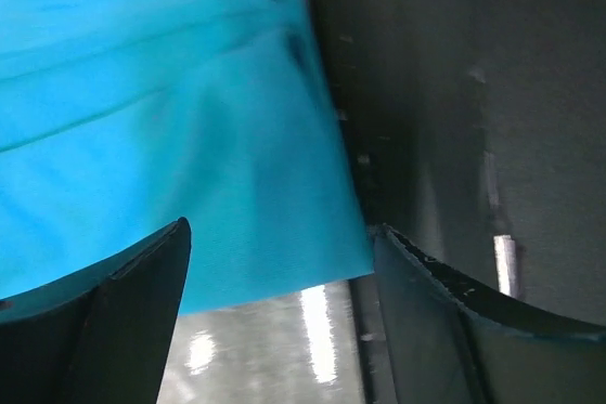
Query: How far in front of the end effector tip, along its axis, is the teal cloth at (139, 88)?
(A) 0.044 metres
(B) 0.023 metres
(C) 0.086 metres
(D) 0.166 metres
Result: (C)
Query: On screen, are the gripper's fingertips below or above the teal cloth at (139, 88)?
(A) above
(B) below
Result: (B)
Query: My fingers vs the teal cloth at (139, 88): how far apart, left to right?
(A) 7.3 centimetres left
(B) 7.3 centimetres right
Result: (A)
